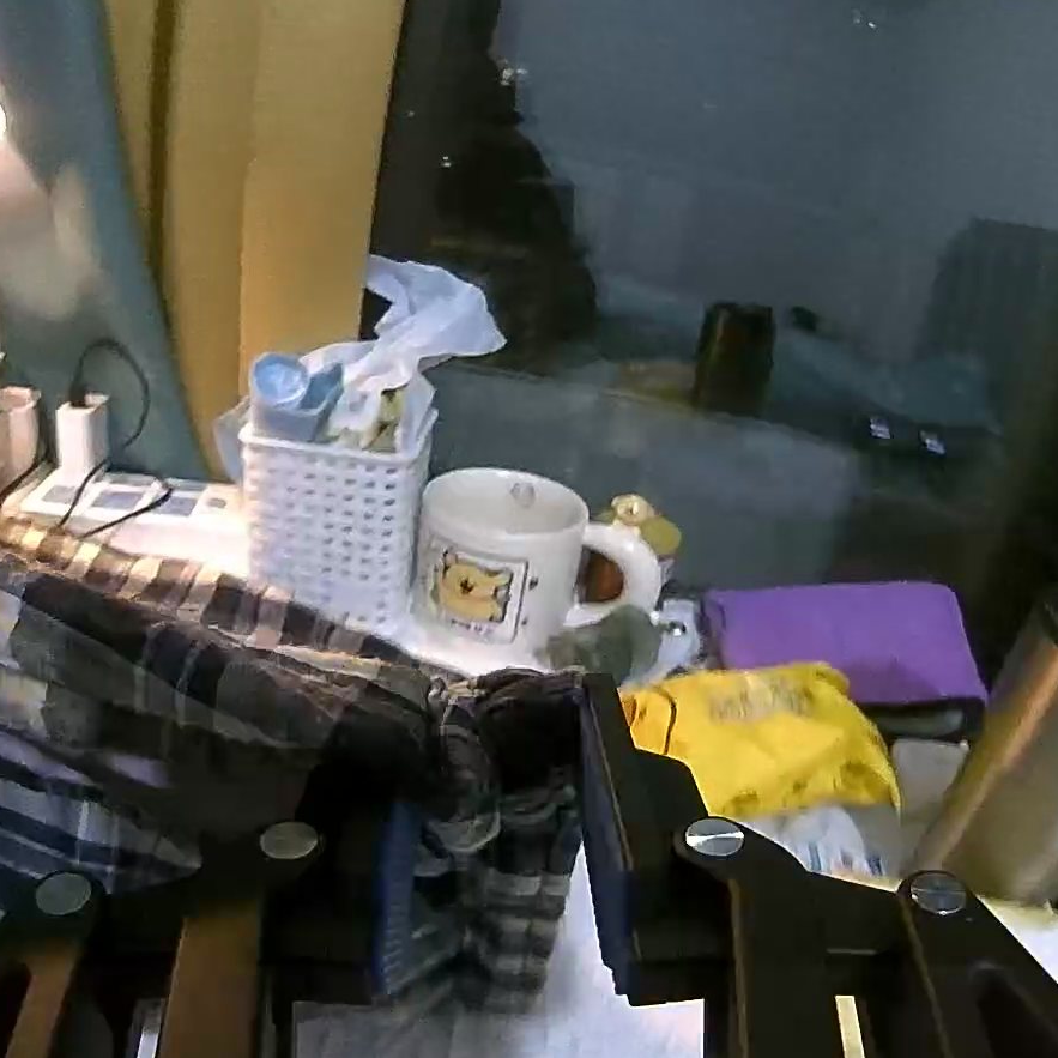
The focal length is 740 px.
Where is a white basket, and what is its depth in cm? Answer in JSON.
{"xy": [328, 515], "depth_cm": 38.8}
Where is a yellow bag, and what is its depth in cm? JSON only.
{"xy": [781, 737], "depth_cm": 29.0}
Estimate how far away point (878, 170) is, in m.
0.56
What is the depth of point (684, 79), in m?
0.52
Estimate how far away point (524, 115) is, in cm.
52.4
